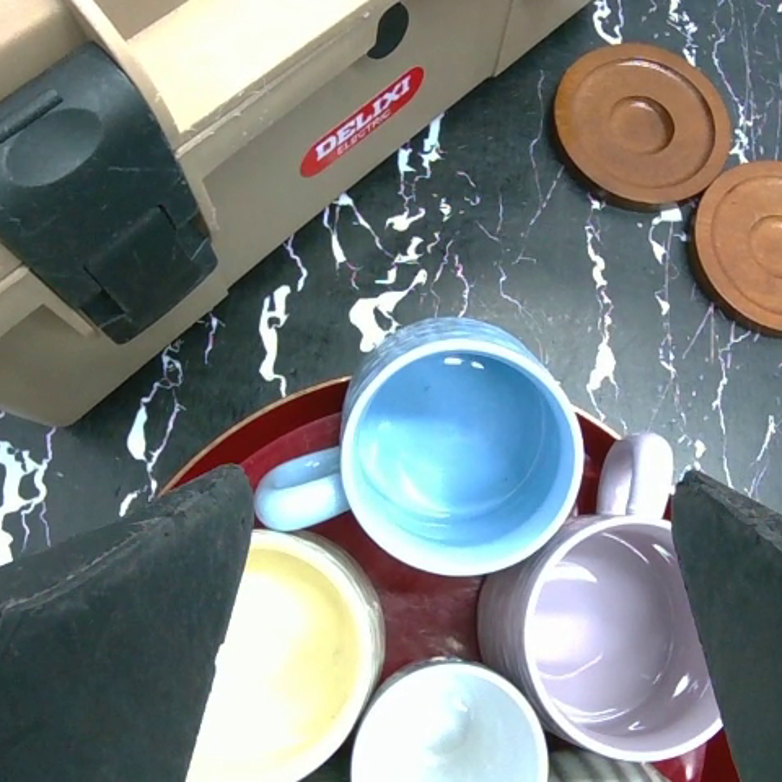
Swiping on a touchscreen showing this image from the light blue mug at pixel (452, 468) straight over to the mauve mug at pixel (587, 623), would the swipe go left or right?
Right.

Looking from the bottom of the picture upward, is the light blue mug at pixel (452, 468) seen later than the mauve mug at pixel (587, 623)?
Yes.

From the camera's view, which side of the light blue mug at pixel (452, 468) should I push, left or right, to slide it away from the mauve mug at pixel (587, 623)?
Right.

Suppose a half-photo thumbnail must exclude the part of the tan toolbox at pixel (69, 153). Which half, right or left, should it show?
Right.

